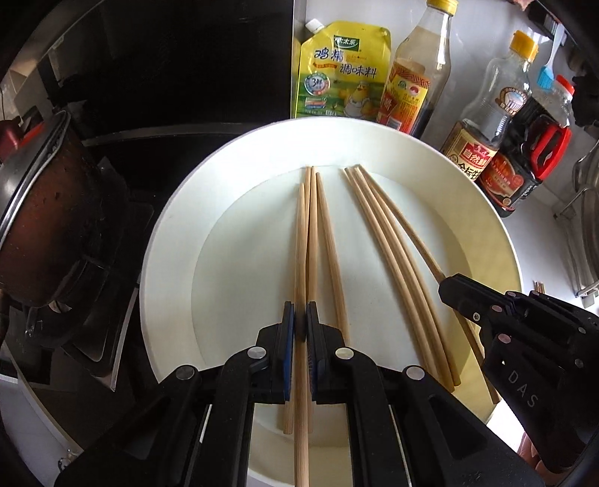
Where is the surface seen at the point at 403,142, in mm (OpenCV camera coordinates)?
(103, -107, 195)

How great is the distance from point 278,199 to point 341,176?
0.073 meters

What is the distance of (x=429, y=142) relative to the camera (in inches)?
9.86

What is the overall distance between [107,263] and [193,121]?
0.259 meters

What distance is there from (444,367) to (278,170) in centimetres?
23.7

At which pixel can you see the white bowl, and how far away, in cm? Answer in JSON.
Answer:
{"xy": [169, 240], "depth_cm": 14.0}

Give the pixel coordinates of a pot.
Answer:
(49, 210)

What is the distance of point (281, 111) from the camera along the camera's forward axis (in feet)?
0.885

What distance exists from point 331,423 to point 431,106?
0.329 metres

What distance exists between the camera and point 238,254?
18.5 cm

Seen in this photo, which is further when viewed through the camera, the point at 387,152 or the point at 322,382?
the point at 387,152

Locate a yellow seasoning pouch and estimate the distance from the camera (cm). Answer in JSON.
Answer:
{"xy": [339, 75], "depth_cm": 25.0}

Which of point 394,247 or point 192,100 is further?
point 192,100

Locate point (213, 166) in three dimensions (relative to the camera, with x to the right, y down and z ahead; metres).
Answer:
(-0.067, -0.066, 0.163)

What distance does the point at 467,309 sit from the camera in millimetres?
107

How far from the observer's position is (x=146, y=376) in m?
0.155

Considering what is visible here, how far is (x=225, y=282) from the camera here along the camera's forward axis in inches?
6.85

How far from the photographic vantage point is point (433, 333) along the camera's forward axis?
0.156 m

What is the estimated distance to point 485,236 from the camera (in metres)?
0.170

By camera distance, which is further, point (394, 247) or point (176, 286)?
point (394, 247)
